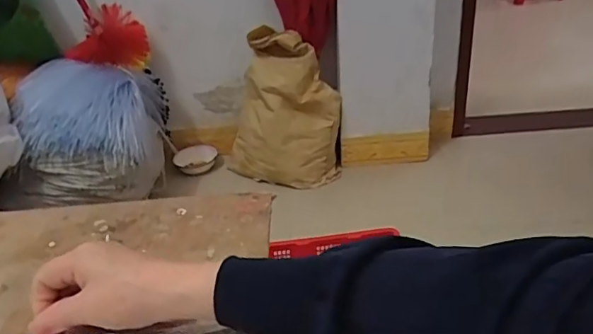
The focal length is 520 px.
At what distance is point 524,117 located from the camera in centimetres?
236.8

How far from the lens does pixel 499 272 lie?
12.54 inches

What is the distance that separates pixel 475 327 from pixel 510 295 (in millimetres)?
28

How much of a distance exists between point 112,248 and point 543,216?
1.721 m

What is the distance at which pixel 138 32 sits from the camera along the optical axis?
1679mm

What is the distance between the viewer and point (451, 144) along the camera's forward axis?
217.8 centimetres

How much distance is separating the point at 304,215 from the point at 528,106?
52.72 inches

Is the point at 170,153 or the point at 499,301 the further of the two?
the point at 170,153

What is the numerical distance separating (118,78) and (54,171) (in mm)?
327

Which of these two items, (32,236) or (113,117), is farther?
(113,117)

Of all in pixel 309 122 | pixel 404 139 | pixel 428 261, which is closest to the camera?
pixel 428 261

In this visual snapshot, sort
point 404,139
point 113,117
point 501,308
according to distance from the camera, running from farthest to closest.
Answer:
1. point 404,139
2. point 113,117
3. point 501,308

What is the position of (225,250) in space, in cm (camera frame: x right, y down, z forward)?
(-6.8, 7.9, 49.4)

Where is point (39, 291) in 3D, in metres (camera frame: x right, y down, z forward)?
(-0.194, 0.095, 0.391)

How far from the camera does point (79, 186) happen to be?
1.515 meters

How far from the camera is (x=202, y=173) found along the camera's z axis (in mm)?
1958

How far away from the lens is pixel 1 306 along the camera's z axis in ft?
1.492

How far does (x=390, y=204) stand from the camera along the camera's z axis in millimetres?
1874

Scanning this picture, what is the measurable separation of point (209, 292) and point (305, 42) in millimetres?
1381

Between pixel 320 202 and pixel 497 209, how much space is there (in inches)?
24.34

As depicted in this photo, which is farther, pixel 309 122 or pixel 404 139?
pixel 404 139

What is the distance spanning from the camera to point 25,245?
529 millimetres

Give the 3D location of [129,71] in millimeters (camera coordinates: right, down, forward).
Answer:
(-517, -296, 1597)
